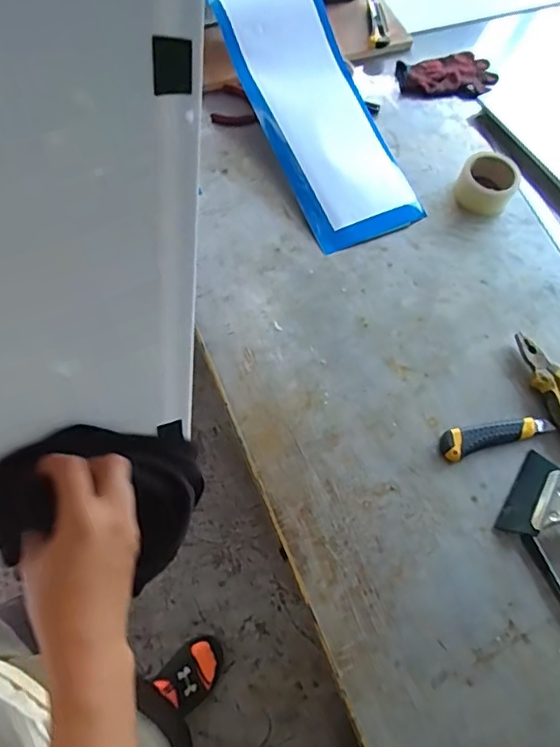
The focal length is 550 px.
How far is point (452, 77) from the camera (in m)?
1.056
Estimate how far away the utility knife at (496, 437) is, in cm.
76.2
